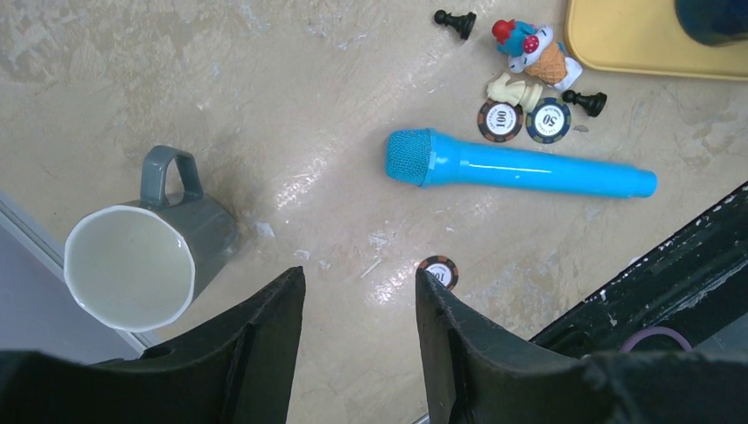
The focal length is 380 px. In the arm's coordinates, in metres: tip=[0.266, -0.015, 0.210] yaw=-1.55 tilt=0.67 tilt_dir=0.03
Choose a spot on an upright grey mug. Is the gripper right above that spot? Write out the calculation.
Upright grey mug: at (150, 256)
Going straight down, the gripper lands at: (371, 205)
Error right in the picture ≈ -0.135 m
Error up in the picture ≈ -0.017 m
Picture right, in the arm's axes = (cos(yaw), sin(yaw)) = (cos(-1.55), sin(-1.55)) = (0.021, -1.000)
Picture up, in the arm's axes = (-sin(yaw), cos(yaw)) = (1.000, 0.021)
Move = error right × picture right + error up × picture up = -0.135 × (0.021, -1.000) + (-0.017) × (1.000, 0.021) = (-0.020, 0.135) m
Target = tip + move = (0.266, -0.015) + (-0.020, 0.135) = (0.246, 0.120) m
Distance to move = √((-0.020)² + 0.135²) = 0.136 m
Lined up (within 0.02 m)? 0.136 ≥ 0.02, so no
